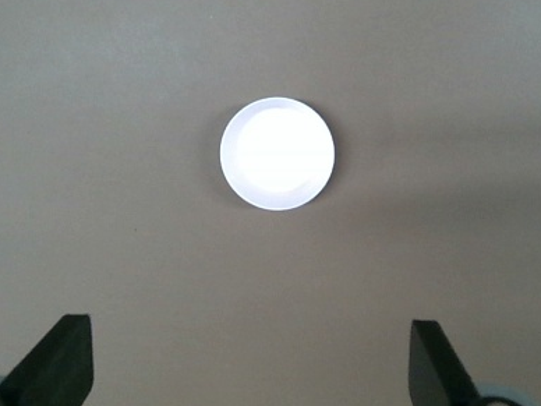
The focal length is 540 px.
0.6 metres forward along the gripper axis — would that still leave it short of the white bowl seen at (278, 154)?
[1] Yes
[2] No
[2] No
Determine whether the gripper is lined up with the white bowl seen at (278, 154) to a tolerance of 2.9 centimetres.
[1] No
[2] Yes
[2] Yes
